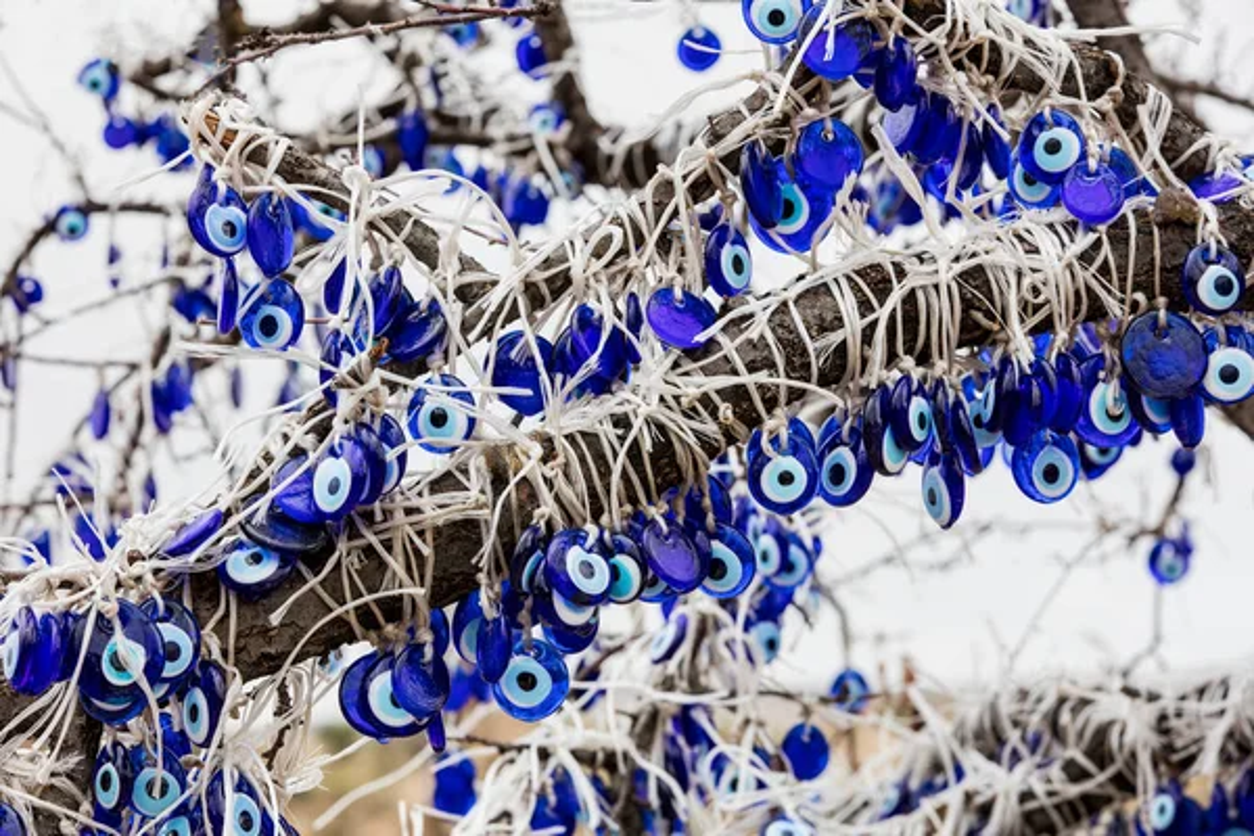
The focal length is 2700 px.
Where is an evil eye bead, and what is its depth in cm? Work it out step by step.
Pixel: (176, 640)
Edge pixels: (166, 600), (184, 680)
Size in pixels = √((184 - 166)² + (680 - 600)²) = 82 px
True size ≈ 2.9 cm
Depth = focal length · true size / size in pixels = 2700 · 2.9 / 82 = 95.5 cm
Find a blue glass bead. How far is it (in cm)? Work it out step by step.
Pixel: (118, 653)
Edge pixels: (99, 699), (134, 605)
Size in pixels = √((134 - 99)² + (699 - 605)²) = 100 px
True size ≈ 3.6 cm
Depth = focal length · true size / size in pixels = 2700 · 3.6 / 100 = 97.2 cm
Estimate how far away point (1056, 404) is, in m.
1.070
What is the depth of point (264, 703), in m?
1.025
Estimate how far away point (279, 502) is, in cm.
98.4
